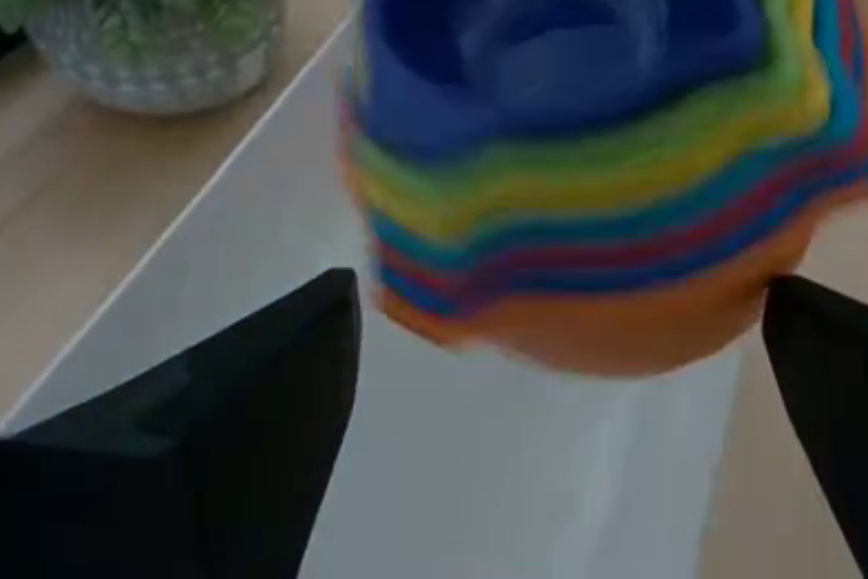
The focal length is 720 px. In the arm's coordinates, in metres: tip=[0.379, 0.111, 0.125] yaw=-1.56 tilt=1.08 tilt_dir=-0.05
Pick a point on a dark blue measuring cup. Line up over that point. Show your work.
Dark blue measuring cup: at (562, 5)
Spot straight below the gripper: (581, 313)
Error right in the image ≈ -0.009 m
Error up in the image ≈ 0.023 m
Image right, in the arm's axes = (cos(yaw), sin(yaw)) = (cos(-1.56), sin(-1.56)) = (0.011, -1.000)
Image up, in the arm's axes = (-sin(yaw), cos(yaw)) = (1.000, 0.011)
Move = error right * image right + error up * image up = -0.009 * (0.011, -1.000) + 0.023 * (1.000, 0.011) = (0.023, 0.009) m
Goal = tip + move = (0.379, 0.111) + (0.023, 0.009) = (0.402, 0.120) m
Distance to move = sqrt(0.023^2 + 0.009^2) = 0.025 m
Already lined up (within 0.02 m)? 0.025 >= 0.02, so no
